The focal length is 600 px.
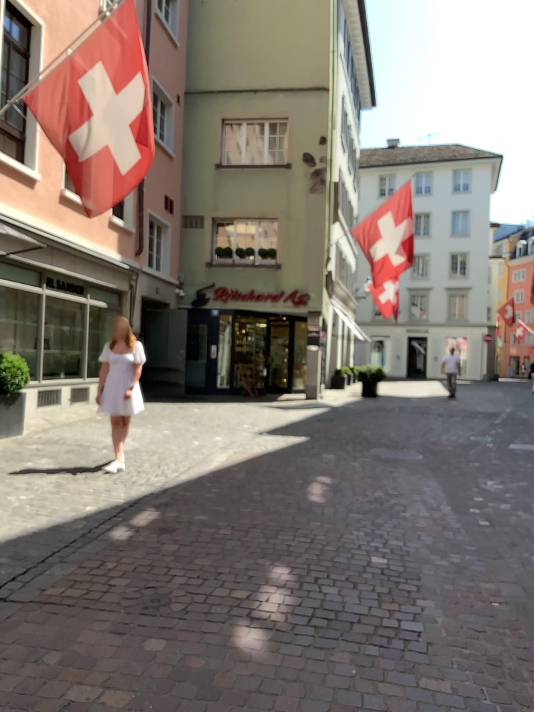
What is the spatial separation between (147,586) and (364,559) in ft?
4.74

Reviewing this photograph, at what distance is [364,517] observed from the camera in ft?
16.0

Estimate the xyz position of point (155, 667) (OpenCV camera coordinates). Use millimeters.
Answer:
(-471, 1314, 2498)

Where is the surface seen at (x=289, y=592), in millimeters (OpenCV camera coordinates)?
(118, 1336, 3338)

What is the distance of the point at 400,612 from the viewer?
10.3ft

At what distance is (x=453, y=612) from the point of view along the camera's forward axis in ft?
10.5

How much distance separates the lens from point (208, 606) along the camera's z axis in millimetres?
3113

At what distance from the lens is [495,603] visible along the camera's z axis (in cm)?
337

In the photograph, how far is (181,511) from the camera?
15.9ft

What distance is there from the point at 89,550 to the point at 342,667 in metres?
2.02

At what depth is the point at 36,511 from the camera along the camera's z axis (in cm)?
466

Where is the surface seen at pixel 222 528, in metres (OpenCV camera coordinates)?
(-0.34, 1.31, 4.47)

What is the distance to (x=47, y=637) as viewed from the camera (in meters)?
2.75

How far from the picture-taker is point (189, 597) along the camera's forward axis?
3211mm
